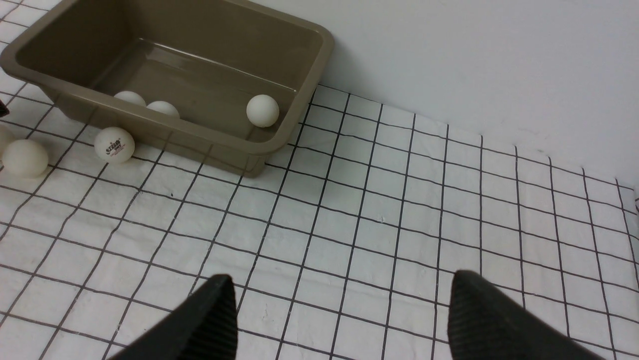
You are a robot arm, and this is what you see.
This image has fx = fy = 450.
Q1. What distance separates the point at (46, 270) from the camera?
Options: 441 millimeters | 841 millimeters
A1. 441 millimeters

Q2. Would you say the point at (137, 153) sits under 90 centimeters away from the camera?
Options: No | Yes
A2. Yes

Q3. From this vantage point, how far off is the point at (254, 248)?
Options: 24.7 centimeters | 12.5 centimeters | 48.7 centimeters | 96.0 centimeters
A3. 48.7 centimeters

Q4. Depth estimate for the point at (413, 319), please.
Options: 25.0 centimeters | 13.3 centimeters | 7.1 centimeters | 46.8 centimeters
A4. 46.8 centimeters

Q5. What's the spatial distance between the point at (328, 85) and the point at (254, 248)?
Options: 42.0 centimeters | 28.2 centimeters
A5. 28.2 centimeters

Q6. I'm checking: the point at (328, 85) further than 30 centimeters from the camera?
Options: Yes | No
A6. Yes

